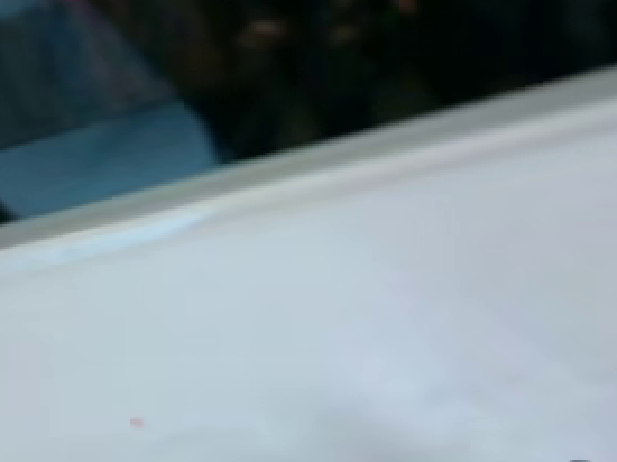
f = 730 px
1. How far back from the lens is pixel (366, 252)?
23.1 inches
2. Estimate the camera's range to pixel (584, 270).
23.0 inches
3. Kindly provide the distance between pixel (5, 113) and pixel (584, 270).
18.6 inches
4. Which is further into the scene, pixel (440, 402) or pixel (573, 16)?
Pixel (440, 402)
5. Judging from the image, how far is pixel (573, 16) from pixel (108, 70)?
13.4 inches
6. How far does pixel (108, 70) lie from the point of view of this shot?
22.1 inches
